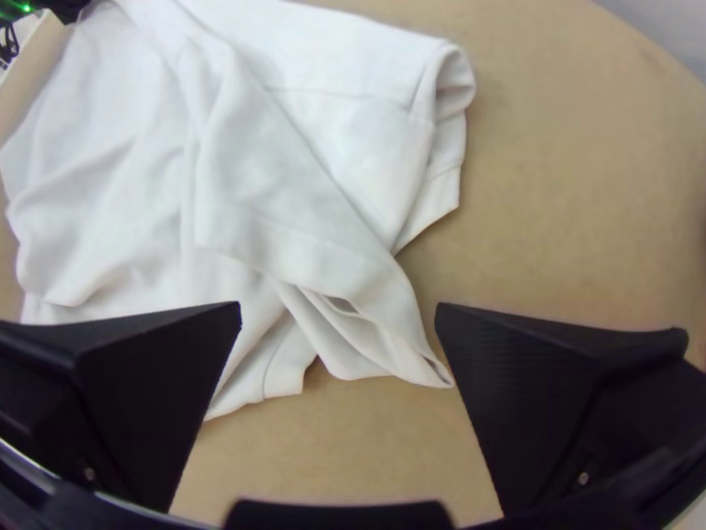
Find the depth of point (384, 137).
159 mm.
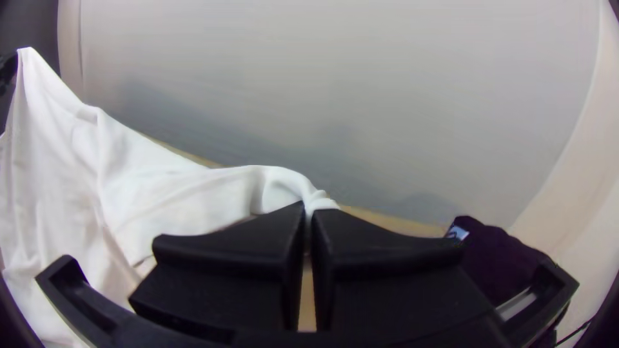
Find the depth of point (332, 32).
356 mm.
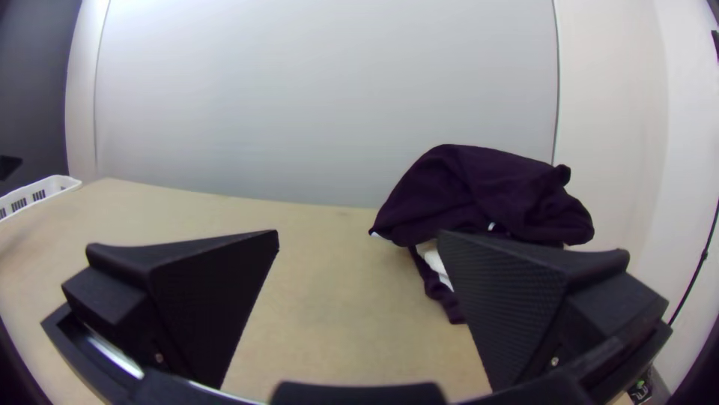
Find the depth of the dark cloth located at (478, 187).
251 mm.
